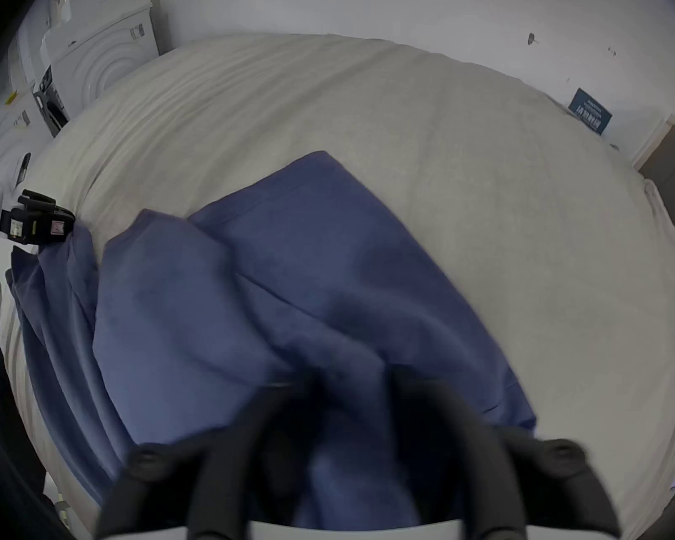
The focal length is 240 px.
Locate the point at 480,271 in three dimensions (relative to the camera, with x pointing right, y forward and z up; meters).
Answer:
(0.092, 0.134, -0.001)

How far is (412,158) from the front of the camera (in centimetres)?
17.9

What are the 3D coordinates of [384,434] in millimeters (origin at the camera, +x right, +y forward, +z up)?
(20, 93, -77)

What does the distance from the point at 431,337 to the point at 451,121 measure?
0.797 feet

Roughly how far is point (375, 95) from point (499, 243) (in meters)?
0.22

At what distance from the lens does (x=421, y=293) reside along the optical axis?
0.12 metres

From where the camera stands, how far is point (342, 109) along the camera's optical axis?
21.3 cm

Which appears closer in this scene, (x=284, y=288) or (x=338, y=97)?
(x=284, y=288)

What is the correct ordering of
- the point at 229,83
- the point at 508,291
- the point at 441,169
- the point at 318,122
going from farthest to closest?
the point at 229,83, the point at 318,122, the point at 441,169, the point at 508,291

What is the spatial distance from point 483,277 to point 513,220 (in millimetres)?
68

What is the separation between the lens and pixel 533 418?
0.09 m

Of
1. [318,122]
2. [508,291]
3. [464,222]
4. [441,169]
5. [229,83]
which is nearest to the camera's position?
[508,291]

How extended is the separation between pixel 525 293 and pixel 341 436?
0.14 metres

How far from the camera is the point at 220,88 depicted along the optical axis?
25.4 cm

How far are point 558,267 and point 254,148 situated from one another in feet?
0.90

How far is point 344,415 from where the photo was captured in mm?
99

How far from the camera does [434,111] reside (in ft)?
0.74

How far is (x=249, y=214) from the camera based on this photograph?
143 mm

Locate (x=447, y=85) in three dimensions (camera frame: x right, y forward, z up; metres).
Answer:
(0.174, 0.281, 0.303)

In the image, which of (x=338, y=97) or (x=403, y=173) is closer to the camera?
(x=403, y=173)

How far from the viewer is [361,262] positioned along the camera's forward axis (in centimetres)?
12.5

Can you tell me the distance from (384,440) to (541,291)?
144 mm

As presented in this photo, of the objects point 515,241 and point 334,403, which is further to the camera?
point 515,241
